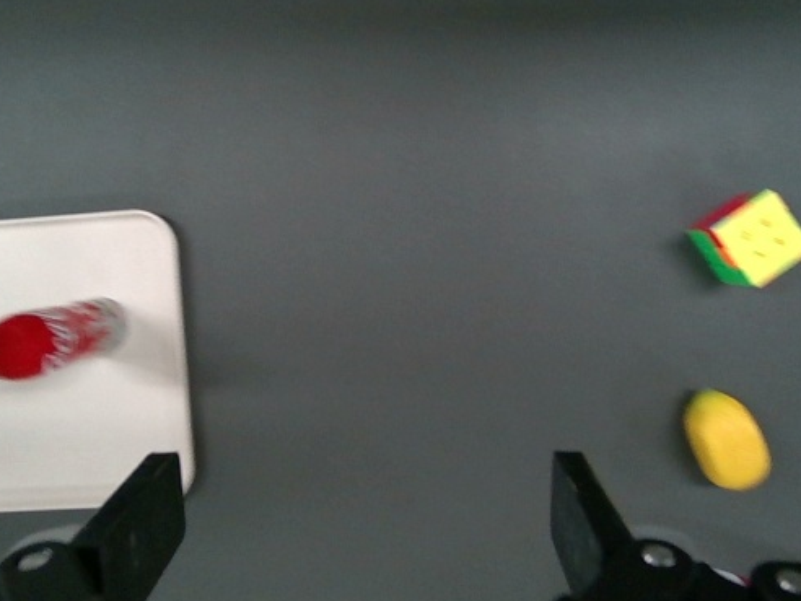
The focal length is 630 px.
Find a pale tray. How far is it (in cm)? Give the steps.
Location: (51, 442)
Edge pixels: (13, 220), (34, 509)
Apparent size = √((34 - 13)² + (509 - 220)²) = 290 px
Real size ≈ 26.9 cm
Distance = focal length × real size / apparent size = 630 × 26.9 / 290 = 58.4 cm
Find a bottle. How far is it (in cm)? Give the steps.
Location: (31, 344)
Edge pixels: (15, 314), (30, 376)
Apparent size = √((30 - 15)² + (376 - 314)²) = 64 px
Real size ≈ 4.6 cm
Distance = focal length × real size / apparent size = 630 × 4.6 / 64 = 45.3 cm
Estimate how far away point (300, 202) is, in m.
0.56
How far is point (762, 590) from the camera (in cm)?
8.9
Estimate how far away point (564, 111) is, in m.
0.55
